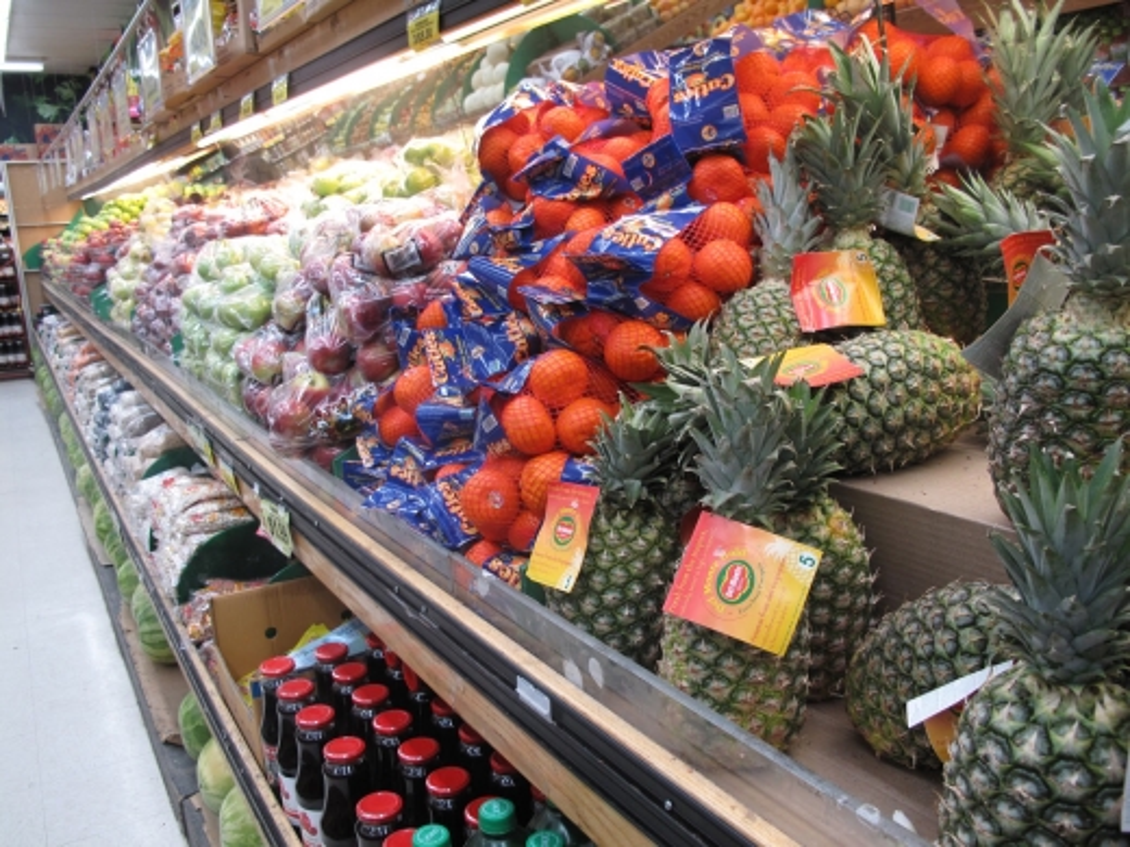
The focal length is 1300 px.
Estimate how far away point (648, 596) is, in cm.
101.8
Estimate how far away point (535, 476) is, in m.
1.135
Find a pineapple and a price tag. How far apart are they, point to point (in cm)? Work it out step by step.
Pineapple: at (789, 504), depth: about 94.3 cm
Price tag: at (744, 583), depth: about 90.5 cm
Difference across the image: about 6.5 cm
Depth difference = 94.3 - 90.5 = 3.8 cm
Distance = sqrt(difference across the image^2 + depth difference^2) = sqrt(6.5^2 + 3.8^2) = 7.5 cm
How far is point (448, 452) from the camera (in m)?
1.324
